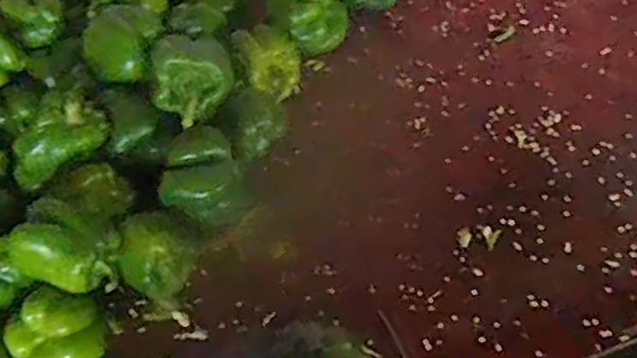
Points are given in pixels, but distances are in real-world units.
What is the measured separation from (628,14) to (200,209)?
529 mm

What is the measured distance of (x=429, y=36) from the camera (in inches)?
29.54

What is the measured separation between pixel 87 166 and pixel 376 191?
267 mm

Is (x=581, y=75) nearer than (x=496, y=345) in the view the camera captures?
No

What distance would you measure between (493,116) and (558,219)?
13.1cm

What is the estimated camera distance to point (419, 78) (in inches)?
27.86

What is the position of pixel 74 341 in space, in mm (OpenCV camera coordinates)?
(-190, 126, 510)

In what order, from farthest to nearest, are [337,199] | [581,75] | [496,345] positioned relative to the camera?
1. [581,75]
2. [337,199]
3. [496,345]

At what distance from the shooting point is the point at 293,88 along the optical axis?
2.277 ft

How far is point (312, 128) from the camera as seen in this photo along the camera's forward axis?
2.241 ft

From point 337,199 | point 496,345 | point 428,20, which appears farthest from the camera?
point 428,20

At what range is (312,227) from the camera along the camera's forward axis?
24.03 inches

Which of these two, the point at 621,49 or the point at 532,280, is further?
the point at 621,49

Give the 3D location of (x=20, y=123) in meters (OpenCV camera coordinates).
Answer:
(-0.296, -0.055, 0.650)

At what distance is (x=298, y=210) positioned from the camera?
621mm

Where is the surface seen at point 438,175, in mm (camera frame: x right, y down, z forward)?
(116, -4, 632)

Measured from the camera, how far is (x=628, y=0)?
0.752m

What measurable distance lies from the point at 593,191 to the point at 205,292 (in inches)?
14.52

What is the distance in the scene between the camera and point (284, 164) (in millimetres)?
656

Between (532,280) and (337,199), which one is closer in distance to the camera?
(532,280)

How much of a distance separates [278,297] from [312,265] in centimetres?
4.2

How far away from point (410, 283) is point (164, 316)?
21.6cm

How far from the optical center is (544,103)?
677 mm
